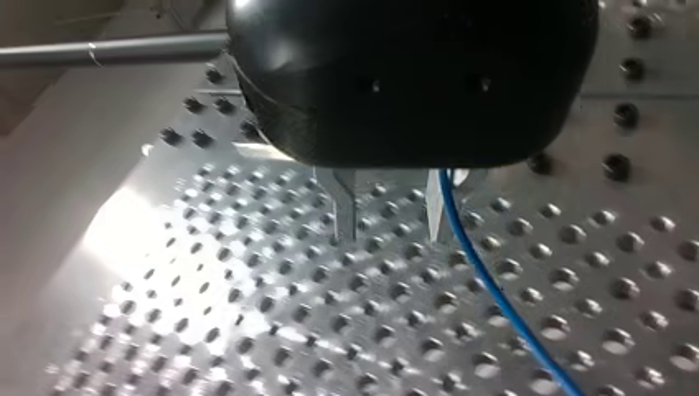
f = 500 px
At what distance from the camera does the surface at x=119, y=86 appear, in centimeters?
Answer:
Maybe 207.0 centimetres.
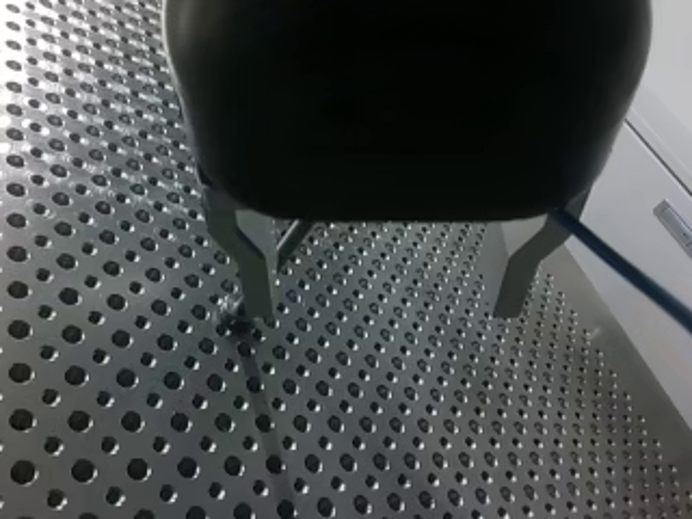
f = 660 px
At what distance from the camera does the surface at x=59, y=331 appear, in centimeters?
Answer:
Maybe 26.3 centimetres.
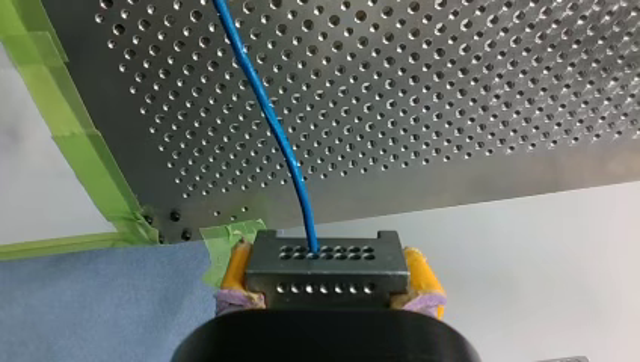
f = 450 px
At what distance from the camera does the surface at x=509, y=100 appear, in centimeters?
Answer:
Maybe 38.4 centimetres.
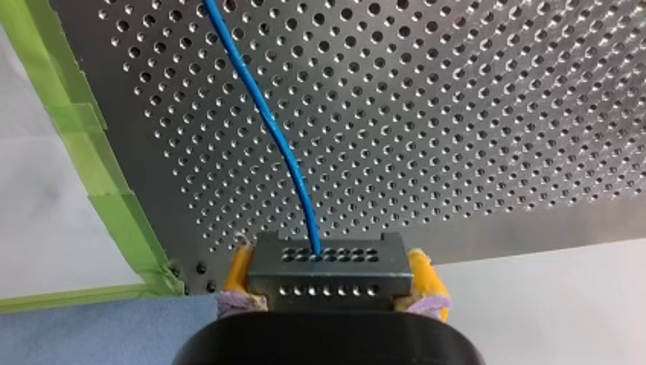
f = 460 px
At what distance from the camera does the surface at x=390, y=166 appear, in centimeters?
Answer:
Maybe 40.5 centimetres.
